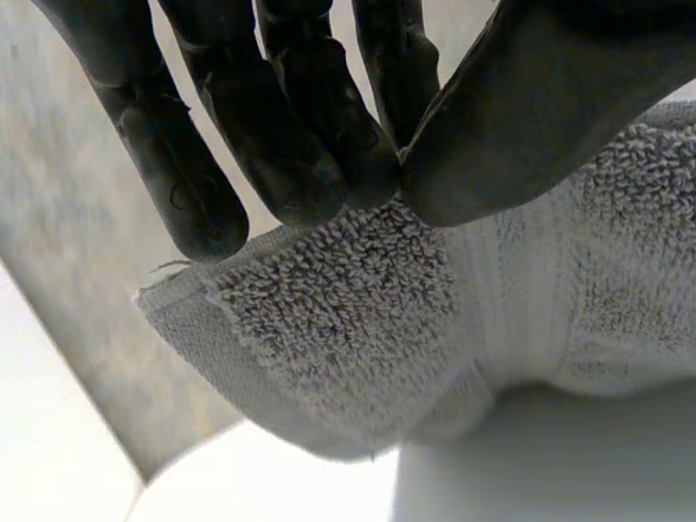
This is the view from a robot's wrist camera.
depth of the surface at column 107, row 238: 24 inches
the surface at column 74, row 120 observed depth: 23 inches
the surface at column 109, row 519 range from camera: 21 inches
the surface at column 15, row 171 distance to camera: 23 inches
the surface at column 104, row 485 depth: 22 inches
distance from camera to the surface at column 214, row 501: 19 inches
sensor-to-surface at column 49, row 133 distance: 23 inches
